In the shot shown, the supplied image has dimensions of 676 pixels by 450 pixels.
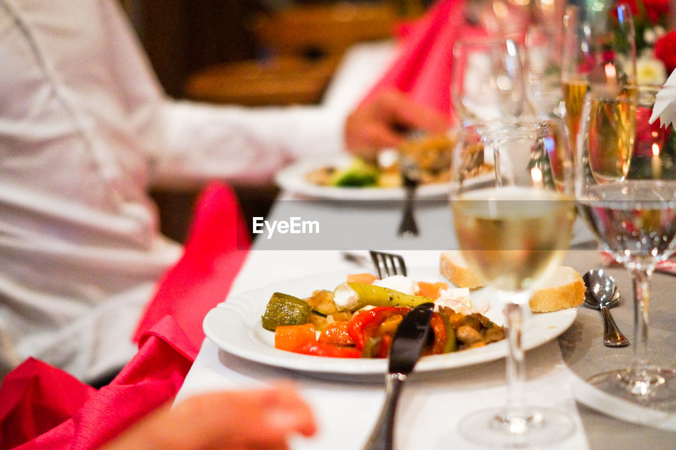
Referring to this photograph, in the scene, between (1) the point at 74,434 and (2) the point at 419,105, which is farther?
(2) the point at 419,105

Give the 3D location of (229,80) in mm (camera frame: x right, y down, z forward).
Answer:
(-504, -673, 3057)

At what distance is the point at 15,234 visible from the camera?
1048mm

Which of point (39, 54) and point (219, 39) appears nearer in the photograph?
point (39, 54)

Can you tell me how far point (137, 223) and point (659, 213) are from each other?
105 centimetres

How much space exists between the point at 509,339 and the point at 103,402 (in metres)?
0.31

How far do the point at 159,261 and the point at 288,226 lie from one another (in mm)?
433

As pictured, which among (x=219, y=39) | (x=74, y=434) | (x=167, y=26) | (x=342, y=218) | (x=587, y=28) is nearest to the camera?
(x=74, y=434)

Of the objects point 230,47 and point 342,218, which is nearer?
point 342,218

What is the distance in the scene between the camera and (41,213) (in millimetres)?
1079

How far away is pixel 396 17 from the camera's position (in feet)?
16.2

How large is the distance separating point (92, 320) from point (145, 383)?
0.63 meters

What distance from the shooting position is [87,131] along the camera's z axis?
1199mm

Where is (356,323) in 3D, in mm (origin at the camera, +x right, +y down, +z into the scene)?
(14, 74, 496)

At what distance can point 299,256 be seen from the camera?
79 centimetres

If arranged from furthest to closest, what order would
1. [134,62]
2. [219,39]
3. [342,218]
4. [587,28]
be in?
[219,39], [134,62], [342,218], [587,28]

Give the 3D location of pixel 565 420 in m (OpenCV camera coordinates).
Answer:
(0.14, 0.12, 0.40)

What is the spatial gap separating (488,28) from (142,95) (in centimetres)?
99

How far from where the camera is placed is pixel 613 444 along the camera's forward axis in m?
0.38

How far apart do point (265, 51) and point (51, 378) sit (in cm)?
548

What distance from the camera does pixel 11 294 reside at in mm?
1019

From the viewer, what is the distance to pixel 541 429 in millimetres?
390

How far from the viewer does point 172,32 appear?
3.97 meters
